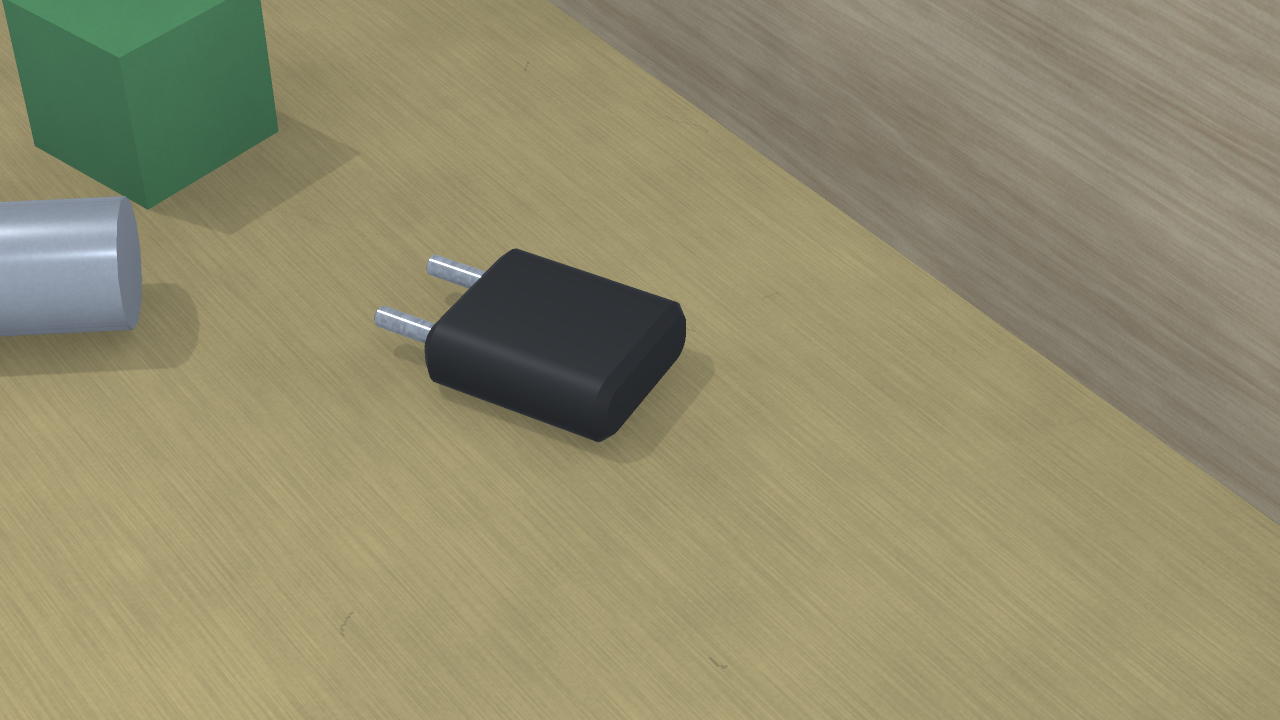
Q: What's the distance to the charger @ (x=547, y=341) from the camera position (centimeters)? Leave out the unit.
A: 42.1
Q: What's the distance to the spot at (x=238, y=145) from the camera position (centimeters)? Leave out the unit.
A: 49.4
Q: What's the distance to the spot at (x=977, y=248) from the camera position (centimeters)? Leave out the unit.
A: 48.7
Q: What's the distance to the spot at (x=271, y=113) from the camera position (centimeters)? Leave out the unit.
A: 49.8
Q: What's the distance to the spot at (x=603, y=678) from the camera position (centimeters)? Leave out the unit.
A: 37.5
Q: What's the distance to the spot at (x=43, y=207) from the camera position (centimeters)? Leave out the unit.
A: 43.6
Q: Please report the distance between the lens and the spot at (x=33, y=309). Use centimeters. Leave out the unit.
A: 43.2
